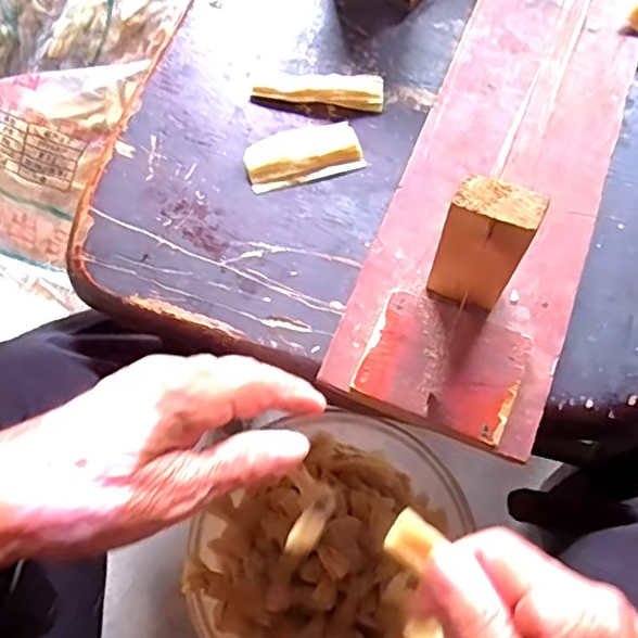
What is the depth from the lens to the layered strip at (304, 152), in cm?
42.4
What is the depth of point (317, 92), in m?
0.43
